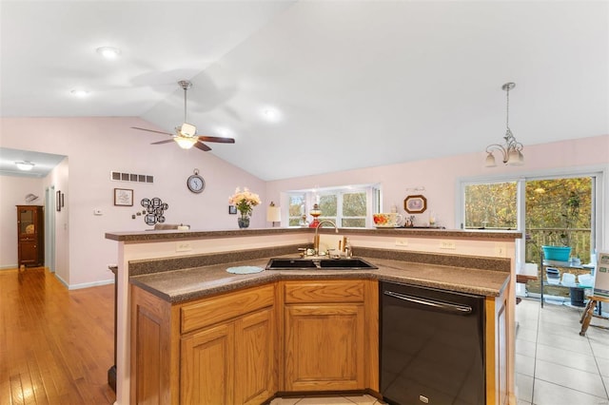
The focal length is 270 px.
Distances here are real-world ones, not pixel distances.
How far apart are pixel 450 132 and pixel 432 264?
2829 millimetres

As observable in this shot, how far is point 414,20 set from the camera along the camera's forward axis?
98.5 inches

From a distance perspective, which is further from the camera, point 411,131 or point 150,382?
point 411,131

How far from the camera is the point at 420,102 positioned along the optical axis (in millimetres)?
3613

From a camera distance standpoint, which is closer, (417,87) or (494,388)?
(494,388)

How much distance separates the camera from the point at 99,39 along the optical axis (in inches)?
96.8

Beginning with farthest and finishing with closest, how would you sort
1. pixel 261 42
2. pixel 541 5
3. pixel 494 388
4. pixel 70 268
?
pixel 70 268
pixel 261 42
pixel 541 5
pixel 494 388

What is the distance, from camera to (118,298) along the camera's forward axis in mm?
1732

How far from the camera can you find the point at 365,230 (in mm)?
2525

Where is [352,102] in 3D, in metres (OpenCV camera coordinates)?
(0.68, -1.41, 3.87)

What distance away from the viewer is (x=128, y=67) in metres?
3.14

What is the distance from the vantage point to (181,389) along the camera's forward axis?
1342 mm

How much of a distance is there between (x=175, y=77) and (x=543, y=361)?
5.12 metres

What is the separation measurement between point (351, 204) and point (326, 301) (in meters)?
4.89

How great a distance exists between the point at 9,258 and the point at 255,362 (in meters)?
8.22

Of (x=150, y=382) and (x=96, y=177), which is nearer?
(x=150, y=382)

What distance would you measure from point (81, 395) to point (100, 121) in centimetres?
472

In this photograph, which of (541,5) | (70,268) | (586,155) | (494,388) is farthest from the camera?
(70,268)

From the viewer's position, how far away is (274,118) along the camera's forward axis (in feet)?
15.2

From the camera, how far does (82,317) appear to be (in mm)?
3412

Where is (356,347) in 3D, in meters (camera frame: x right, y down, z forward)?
(0.35, 0.98, 1.86)

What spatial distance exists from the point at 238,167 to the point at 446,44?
556 cm

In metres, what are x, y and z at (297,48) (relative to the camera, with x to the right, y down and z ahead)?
(-0.08, -1.72, 3.06)
